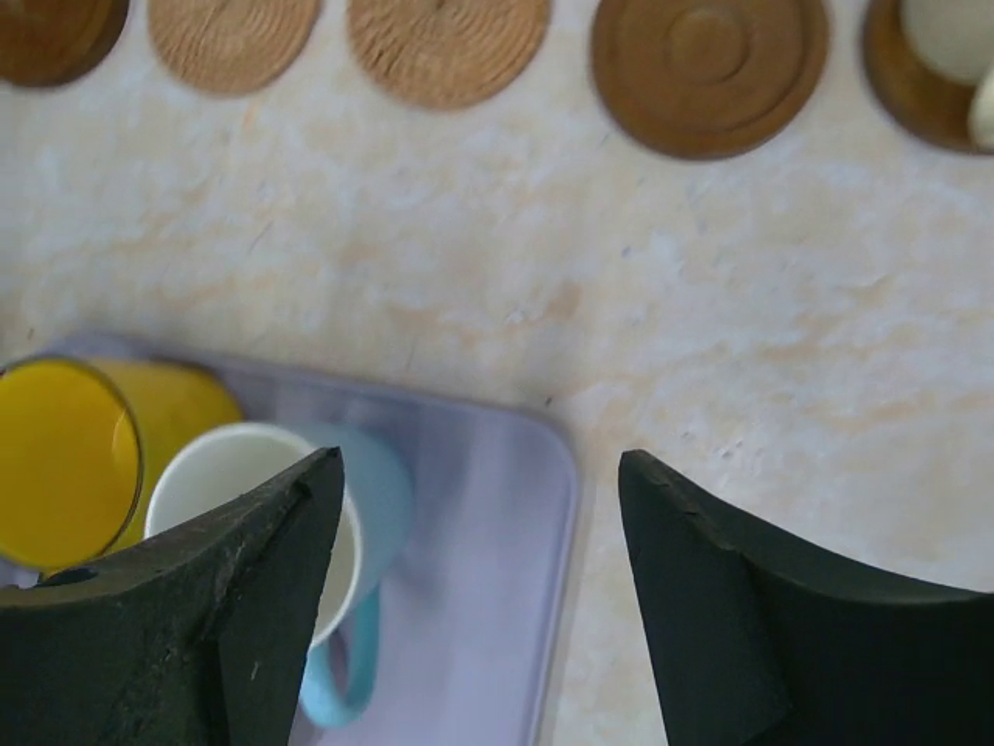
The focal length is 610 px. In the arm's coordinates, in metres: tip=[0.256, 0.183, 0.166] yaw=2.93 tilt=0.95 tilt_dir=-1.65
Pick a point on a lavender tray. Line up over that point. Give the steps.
Lavender tray: at (474, 586)
Spot straight below the gripper: (537, 440)
Gap right in the picture ≈ -0.031 m
Gap up in the picture ≈ -0.072 m
Picture right, in the arm's axes = (cos(yaw), sin(yaw)) = (cos(2.93), sin(2.93)) = (-0.978, 0.210)
Picture up, in the arm's axes = (-sin(yaw), cos(yaw)) = (-0.210, -0.978)
Move = gap right · picture right + gap up · picture up = -0.031 · (-0.978, 0.210) + (-0.072) · (-0.210, -0.978) = (0.045, 0.064) m
Goal = tip + move = (0.256, 0.183) + (0.045, 0.064) = (0.301, 0.247) m
Length of the move = √(0.045² + 0.064²) = 0.078 m
Lined up before the move (within 0.02 m)? 0.078 ≥ 0.02, so no
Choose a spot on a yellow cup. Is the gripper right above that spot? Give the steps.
Yellow cup: at (90, 428)
Spot straight below the gripper: (537, 440)
Gap right in the picture ≈ -0.226 m
Gap up in the picture ≈ 0.003 m
Picture right, in the arm's axes = (cos(yaw), sin(yaw)) = (cos(2.93), sin(2.93)) = (-0.978, 0.210)
Picture up, in the arm's axes = (-sin(yaw), cos(yaw)) = (-0.210, -0.978)
Move = gap right · picture right + gap up · picture up = -0.226 · (-0.978, 0.210) + 0.003 · (-0.210, -0.978) = (0.220, -0.050) m
Goal = tip + move = (0.256, 0.183) + (0.220, -0.050) = (0.476, 0.133) m
Length of the move = √(0.220² + (-0.050)²) = 0.226 m
Lined up (within 0.02 m)? 0.226 ≥ 0.02, so no
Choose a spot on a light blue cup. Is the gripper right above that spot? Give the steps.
Light blue cup: at (233, 457)
Spot straight below the gripper: (537, 440)
Gap right in the picture ≈ -0.101 m
Gap up in the picture ≈ -0.004 m
Picture right, in the arm's axes = (cos(yaw), sin(yaw)) = (cos(2.93), sin(2.93)) = (-0.978, 0.210)
Picture up, in the arm's axes = (-sin(yaw), cos(yaw)) = (-0.210, -0.978)
Move = gap right · picture right + gap up · picture up = -0.101 · (-0.978, 0.210) + (-0.004) · (-0.210, -0.978) = (0.100, -0.017) m
Goal = tip + move = (0.256, 0.183) + (0.100, -0.017) = (0.356, 0.166) m
Length of the move = √(0.100² + (-0.017)²) = 0.101 m
Lined up (within 0.02 m)? 0.101 ≥ 0.02, so no
